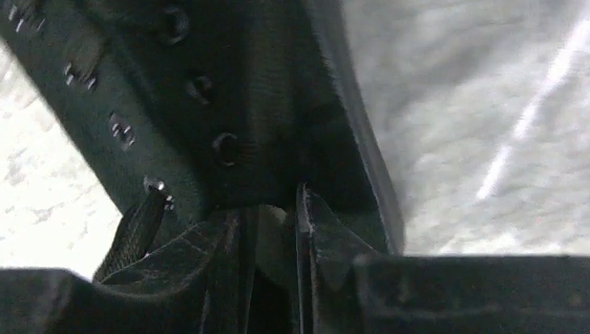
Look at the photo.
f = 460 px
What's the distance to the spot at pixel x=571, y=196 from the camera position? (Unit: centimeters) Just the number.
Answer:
16.7
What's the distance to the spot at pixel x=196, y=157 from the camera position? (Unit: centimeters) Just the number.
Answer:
11.6
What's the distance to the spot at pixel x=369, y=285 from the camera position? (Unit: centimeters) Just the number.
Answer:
3.5
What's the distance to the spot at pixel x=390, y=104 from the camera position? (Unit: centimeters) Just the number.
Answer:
15.2
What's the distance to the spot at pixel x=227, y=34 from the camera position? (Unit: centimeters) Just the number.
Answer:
10.1
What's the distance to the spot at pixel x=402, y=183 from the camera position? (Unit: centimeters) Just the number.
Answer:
17.3
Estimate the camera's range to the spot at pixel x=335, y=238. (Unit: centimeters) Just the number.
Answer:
9.8
